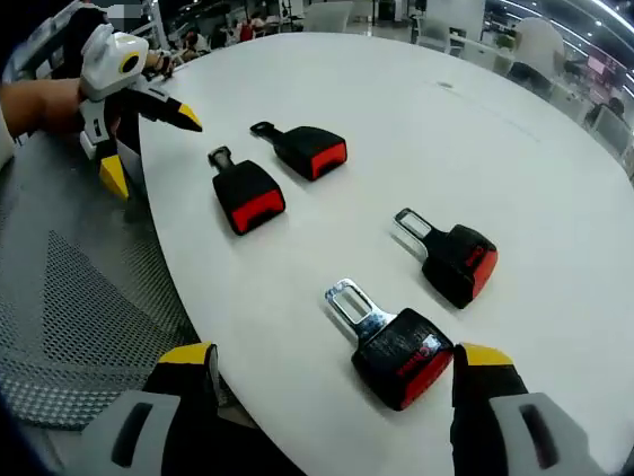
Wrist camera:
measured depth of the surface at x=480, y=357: 8.1 centimetres
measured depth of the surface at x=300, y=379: 13.6 centimetres
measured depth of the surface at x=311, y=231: 21.5 centimetres
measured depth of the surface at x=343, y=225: 21.9 centimetres
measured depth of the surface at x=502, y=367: 7.0 centimetres
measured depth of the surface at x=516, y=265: 18.1 centimetres
